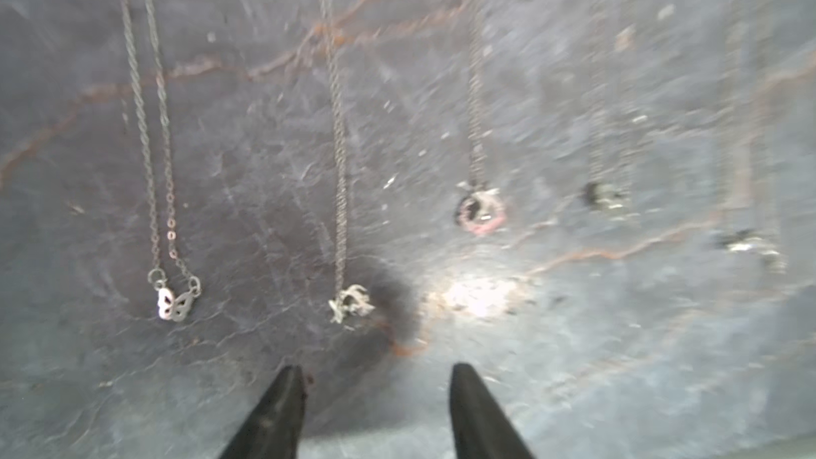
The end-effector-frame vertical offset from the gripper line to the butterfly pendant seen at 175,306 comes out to 1.2 cm up.
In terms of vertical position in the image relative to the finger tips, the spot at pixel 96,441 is further down.
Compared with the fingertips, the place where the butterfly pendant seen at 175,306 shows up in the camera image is higher.
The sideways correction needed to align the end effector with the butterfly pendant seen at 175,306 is 6.1 cm to the left.
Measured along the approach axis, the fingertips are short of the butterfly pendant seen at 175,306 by 1.7 cm.
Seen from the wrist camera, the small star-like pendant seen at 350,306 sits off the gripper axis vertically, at 0.6 cm up.
